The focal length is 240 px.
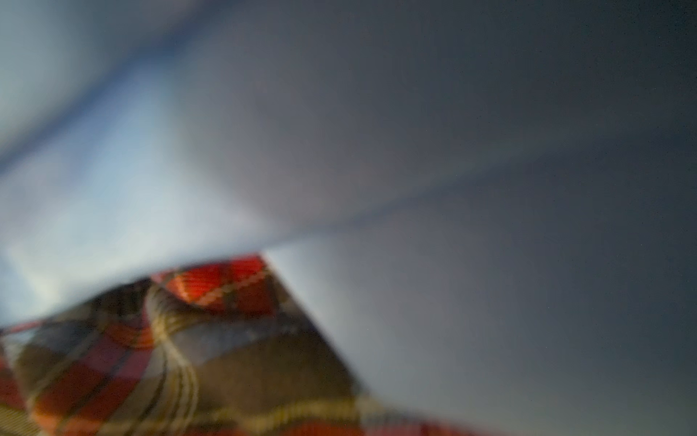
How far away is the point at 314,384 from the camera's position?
3.50 inches

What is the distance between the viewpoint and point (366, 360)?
0.245ft

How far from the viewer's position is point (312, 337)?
92mm
